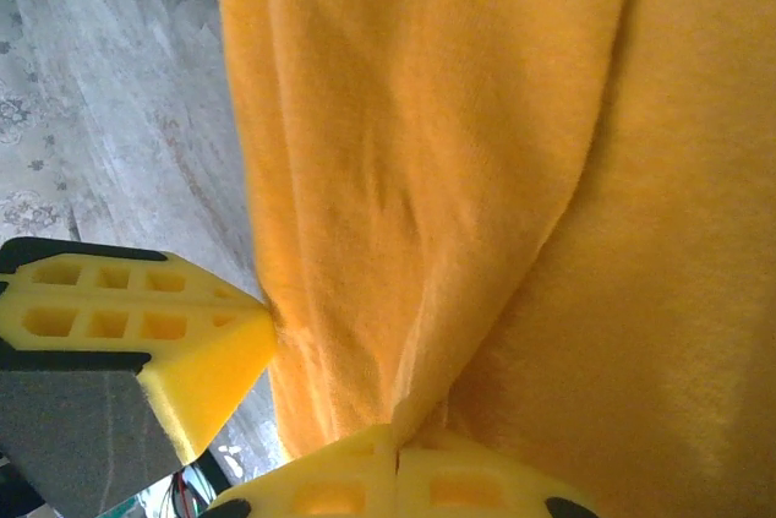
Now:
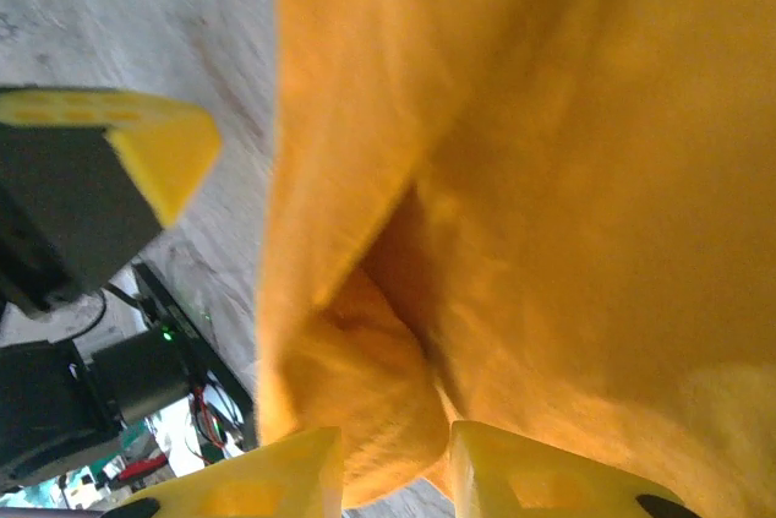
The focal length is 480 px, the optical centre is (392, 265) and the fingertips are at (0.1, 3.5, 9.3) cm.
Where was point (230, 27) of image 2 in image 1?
[197, 130]
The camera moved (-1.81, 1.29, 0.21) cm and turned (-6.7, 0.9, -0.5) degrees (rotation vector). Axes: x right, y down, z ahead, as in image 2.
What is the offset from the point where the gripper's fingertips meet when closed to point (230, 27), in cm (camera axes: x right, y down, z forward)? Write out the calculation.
Match in image 1: (197, 130)
Lens distortion: small
Without the rotation = (197, 130) rotated by (6.7, -0.9, 0.5) degrees = (181, 64)
Parallax in x = 181 - 230 = -49 px
Pixels from centre = 181 - 392 = -211 px
Depth = (focal length * move right - pixels from centre * move ahead) / parallax = (480 * (-1.81) - (-211) * 0.21) / (-49) = (-868.8 - (-44.31)) / (-49) = -824.49 / (-49) = 16.8 cm
Right of the camera = (x - centre x) * depth / focal length = (230 - 392) * 16.8 / 480 = -5.7 cm
Down from the camera = (y - centre y) * depth / focal length = (27 - 265) * 16.8 / 480 = -8.3 cm
Offset = (right, down, depth) - fingertips = (-5.7, -8.3, 16.8) - (0.1, 3.5, 9.3) = (-5.8, -11.8, 7.5) cm
Between the fingers? no
